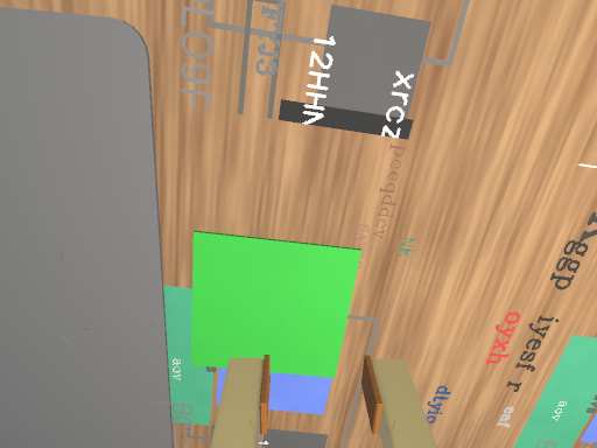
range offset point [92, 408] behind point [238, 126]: 7.1 cm
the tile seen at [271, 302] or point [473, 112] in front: point [473, 112]
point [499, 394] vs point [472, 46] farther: point [499, 394]
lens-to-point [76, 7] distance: 17.2 cm
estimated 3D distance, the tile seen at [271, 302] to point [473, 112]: 15.8 cm
